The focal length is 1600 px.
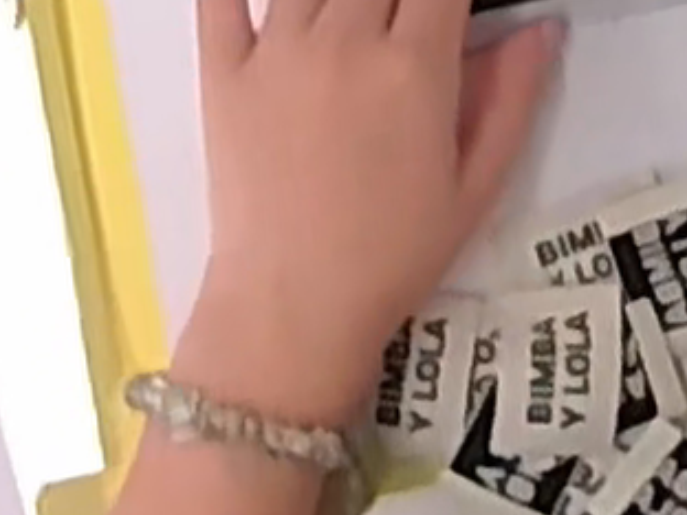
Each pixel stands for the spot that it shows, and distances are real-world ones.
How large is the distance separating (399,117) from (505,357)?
76mm

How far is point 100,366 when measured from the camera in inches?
18.95

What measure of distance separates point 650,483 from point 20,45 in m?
0.23

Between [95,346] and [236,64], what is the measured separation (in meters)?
0.10

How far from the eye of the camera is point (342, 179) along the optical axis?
425 millimetres

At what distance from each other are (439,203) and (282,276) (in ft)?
0.15

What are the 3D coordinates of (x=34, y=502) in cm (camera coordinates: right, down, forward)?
(-8.9, 7.0, 48.3)

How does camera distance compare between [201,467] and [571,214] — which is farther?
[571,214]

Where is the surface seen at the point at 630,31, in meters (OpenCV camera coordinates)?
(0.085, -0.066, 0.463)

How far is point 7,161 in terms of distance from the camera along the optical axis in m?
0.49

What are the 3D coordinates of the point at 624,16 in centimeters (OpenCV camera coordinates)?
(8.3, -7.1, 46.4)

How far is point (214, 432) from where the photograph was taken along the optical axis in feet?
1.38

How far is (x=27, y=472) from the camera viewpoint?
48.5 centimetres

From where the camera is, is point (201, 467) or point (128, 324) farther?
point (128, 324)

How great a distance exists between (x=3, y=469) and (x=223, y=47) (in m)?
0.14

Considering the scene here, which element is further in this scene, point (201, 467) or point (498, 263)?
point (498, 263)

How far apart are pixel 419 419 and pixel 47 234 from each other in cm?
12.4

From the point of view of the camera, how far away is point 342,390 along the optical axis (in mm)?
432

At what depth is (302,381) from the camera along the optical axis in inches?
16.81

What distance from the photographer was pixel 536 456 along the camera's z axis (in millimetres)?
454

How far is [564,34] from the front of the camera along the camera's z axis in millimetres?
462
